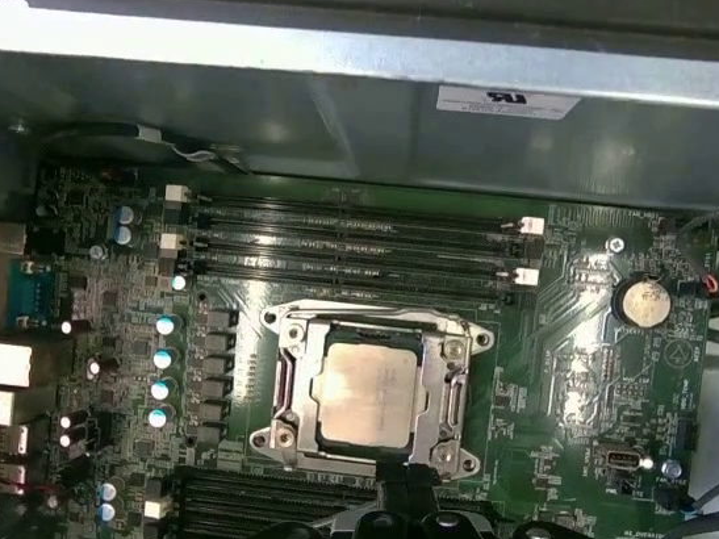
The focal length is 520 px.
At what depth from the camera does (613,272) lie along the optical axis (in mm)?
224

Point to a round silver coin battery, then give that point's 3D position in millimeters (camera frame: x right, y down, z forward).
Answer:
[644, 304], at (122, 15, 217)

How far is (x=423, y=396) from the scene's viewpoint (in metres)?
0.224

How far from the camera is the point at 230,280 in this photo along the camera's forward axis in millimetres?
238

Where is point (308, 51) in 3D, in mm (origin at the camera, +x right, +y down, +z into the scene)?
(-8, -34, 83)

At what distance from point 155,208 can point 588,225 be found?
195 mm

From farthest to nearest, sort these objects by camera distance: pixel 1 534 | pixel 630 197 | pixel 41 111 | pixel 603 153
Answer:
1. pixel 1 534
2. pixel 630 197
3. pixel 41 111
4. pixel 603 153

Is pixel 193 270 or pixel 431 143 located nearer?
pixel 431 143

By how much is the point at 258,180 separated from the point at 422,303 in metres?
0.092

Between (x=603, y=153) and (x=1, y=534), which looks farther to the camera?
(x=1, y=534)

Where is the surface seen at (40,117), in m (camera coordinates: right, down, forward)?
(-0.110, -0.052, 0.183)

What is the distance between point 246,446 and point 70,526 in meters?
0.094

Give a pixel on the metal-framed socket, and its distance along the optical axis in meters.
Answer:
(455,405), 0.222 meters

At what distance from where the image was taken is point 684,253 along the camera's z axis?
0.726ft

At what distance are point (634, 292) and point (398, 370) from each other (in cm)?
10.6

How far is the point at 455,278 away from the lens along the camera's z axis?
228mm

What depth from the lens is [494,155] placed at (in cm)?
16.8

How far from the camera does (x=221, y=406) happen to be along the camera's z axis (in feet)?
0.764

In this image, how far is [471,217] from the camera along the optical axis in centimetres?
22.7
